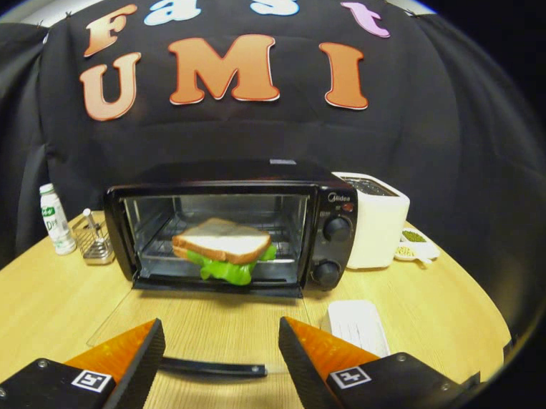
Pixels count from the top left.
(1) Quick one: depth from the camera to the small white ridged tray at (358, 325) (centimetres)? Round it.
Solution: roughly 23 cm
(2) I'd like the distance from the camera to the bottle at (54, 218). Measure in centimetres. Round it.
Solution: roughly 33 cm
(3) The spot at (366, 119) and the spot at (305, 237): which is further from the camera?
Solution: the spot at (366, 119)
